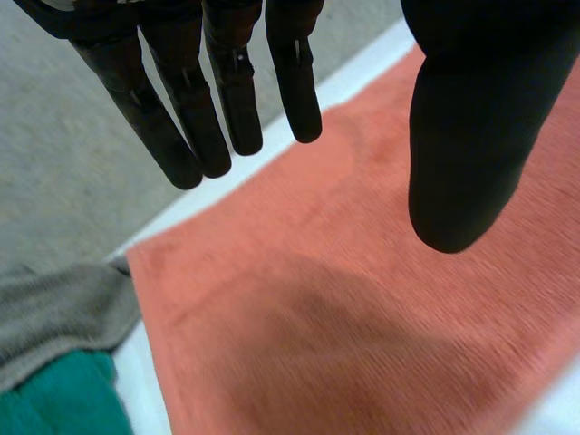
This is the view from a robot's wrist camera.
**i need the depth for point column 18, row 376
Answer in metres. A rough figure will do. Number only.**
0.23

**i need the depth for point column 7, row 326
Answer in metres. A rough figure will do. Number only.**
0.27

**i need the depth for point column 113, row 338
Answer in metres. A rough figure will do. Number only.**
0.30

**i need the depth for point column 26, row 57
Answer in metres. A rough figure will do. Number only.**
0.49

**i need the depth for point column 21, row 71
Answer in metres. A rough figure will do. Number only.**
0.49

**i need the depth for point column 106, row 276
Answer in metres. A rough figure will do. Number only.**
0.38

